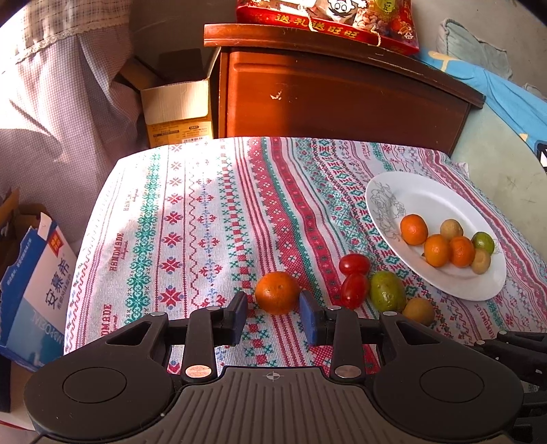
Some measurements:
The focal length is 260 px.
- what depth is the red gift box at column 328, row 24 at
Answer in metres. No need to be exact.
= 0.37
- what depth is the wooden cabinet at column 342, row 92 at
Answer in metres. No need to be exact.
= 0.31
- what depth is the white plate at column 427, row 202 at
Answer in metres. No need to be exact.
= 0.29
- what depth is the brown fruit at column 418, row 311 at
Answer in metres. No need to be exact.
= 0.16
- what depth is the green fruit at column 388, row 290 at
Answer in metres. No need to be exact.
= 0.17
